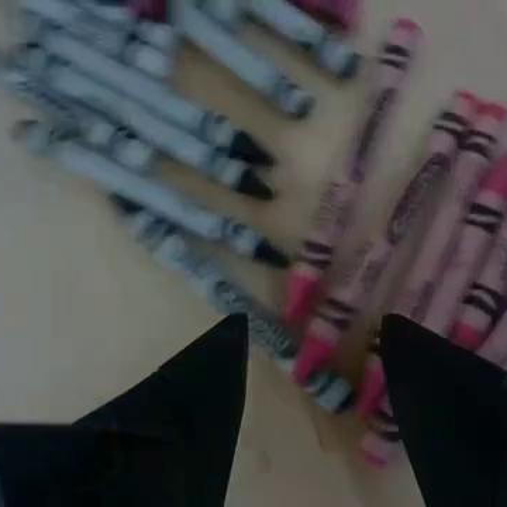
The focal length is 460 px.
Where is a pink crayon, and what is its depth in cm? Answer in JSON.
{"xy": [335, 206], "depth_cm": 12.9}
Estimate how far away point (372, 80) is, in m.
0.14
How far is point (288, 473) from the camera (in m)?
0.12
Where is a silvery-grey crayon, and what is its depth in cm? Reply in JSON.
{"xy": [54, 141], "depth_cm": 13.7}
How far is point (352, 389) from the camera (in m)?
0.12
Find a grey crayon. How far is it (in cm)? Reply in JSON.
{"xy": [251, 68], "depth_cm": 13.3}
